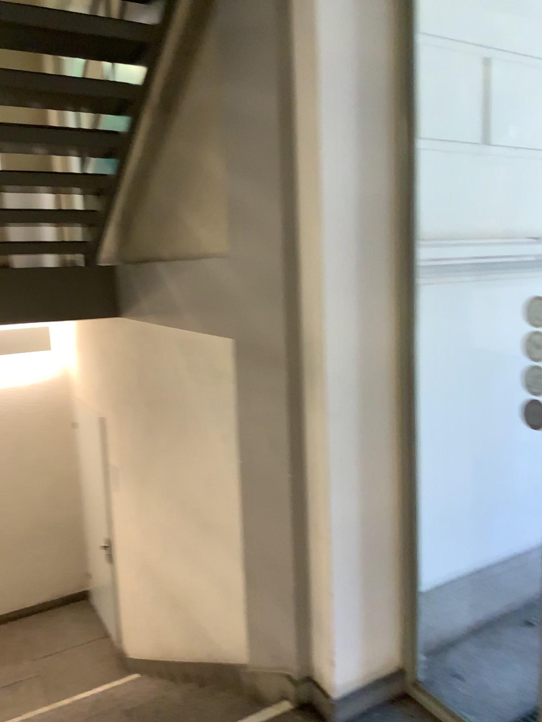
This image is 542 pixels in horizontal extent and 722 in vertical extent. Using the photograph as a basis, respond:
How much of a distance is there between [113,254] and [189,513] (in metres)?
1.68

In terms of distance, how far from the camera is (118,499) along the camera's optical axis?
439 cm

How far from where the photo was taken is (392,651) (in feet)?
8.14

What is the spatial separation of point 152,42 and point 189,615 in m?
3.15

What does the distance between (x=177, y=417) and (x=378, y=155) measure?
6.13 ft

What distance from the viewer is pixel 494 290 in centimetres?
266

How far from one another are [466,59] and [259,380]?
5.17 feet

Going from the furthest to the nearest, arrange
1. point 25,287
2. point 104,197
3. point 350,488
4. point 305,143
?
point 25,287
point 104,197
point 350,488
point 305,143

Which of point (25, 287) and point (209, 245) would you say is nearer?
point (209, 245)

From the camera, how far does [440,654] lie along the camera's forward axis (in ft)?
8.87

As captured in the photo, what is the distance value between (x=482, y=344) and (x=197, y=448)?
154 centimetres

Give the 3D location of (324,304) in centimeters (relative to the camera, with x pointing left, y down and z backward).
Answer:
(-20, -18, -222)

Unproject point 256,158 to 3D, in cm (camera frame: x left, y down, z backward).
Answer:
(5, -77, -236)

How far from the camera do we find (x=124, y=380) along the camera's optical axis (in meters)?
4.04

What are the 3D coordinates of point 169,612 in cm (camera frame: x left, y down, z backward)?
(66, 169, -392)

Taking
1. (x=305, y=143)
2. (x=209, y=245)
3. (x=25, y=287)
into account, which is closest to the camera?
(x=305, y=143)

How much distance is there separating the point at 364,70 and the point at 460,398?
1440 mm

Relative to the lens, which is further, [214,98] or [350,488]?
[214,98]

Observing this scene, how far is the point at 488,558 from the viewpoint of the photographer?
2.87 m

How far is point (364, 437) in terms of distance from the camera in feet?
7.49

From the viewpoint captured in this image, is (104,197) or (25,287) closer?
(104,197)

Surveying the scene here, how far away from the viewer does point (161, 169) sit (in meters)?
3.16

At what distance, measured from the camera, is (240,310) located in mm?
2508
